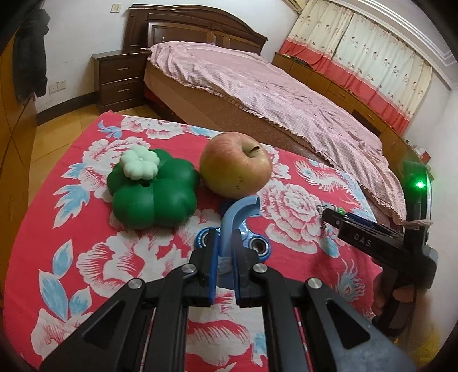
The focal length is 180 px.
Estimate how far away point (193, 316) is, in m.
0.109
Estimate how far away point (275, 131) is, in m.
0.662
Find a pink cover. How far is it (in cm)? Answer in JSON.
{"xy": [263, 89], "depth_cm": 78.0}
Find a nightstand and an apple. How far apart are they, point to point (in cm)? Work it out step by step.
Nightstand: at (118, 71), depth ~ 91.3 cm
Apple: at (236, 167), depth ~ 15.3 cm
Gap across the image ~ 119.7 cm
Depth gap = 91.3 - 15.3 = 76.0 cm
Distance = sqrt(gap across the image**2 + depth gap**2) = sqrt(119.7**2 + 76.0**2) = 141.8 cm
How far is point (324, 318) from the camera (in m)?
0.042
